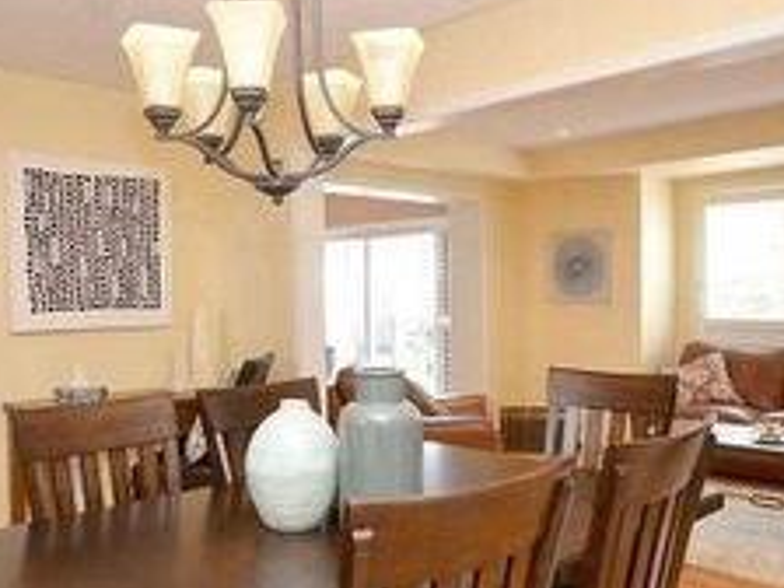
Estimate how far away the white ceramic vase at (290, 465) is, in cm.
177.7
